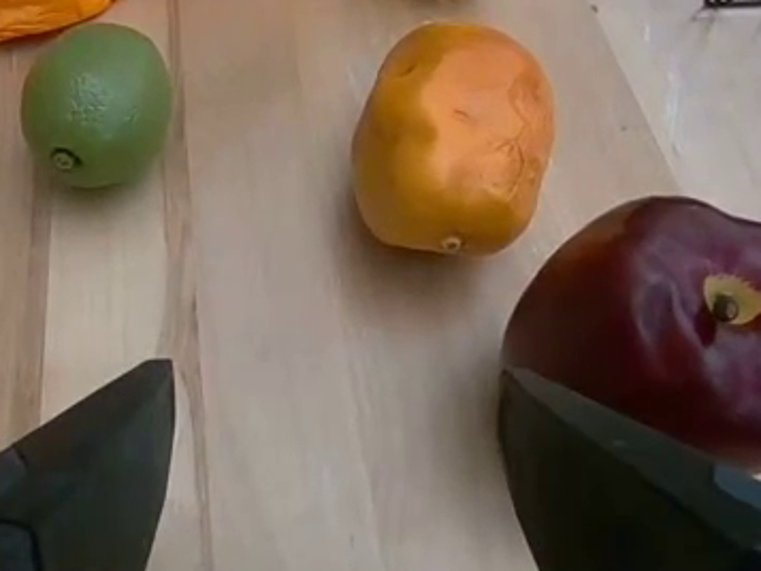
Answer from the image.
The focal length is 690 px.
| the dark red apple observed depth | 5.8 in |
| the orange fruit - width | 2.2 in |
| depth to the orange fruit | 7.8 in |
